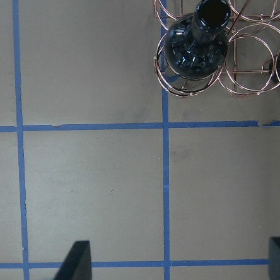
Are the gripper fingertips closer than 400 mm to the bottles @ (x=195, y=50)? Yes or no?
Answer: yes
